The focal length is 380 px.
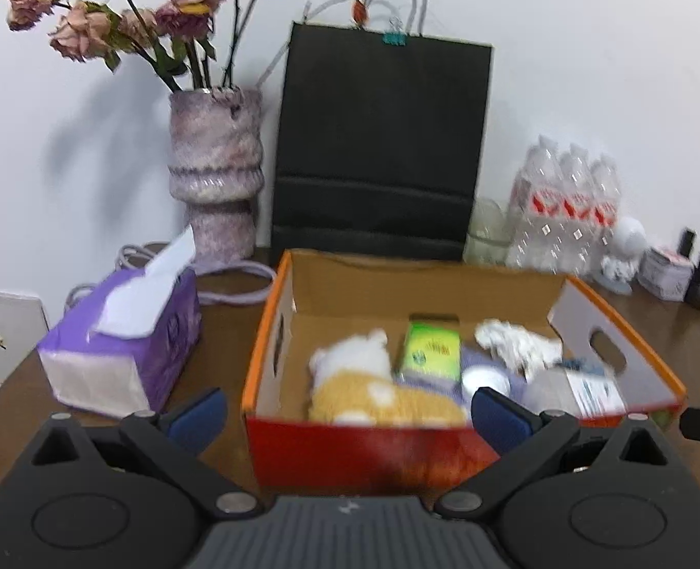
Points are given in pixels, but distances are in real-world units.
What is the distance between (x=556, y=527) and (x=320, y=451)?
0.558ft

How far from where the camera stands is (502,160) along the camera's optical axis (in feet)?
1.851

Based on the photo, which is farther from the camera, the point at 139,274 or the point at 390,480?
the point at 139,274

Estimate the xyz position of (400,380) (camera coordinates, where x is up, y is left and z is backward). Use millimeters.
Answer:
(-81, -43, -317)

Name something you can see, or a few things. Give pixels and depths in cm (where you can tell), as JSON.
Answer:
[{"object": "black paper bag", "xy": [379, 146], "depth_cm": 45.3}, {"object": "vase", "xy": [217, 172], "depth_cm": 45.1}, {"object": "orange cardboard box", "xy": [353, 452], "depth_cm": 20.0}, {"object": "filled cardboard box", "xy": [271, 362]}, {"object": "purple tissue pack", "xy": [122, 347], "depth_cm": 22.6}]

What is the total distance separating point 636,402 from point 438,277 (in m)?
0.246

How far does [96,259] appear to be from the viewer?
0.633 meters

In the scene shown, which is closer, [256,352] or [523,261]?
[256,352]

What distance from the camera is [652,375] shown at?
25.6 cm

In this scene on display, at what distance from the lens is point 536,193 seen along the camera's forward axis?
52.6 cm

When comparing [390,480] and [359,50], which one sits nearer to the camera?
[390,480]

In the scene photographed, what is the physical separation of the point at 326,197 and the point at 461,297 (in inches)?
8.11

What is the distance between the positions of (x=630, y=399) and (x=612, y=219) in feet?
1.268

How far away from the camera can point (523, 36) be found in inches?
18.49

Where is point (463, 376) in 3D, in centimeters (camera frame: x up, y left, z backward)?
(-7.9, -9.8, -31.6)

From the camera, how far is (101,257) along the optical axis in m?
0.632

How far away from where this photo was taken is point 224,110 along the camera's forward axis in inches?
16.54

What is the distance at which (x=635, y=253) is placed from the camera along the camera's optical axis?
0.550 meters
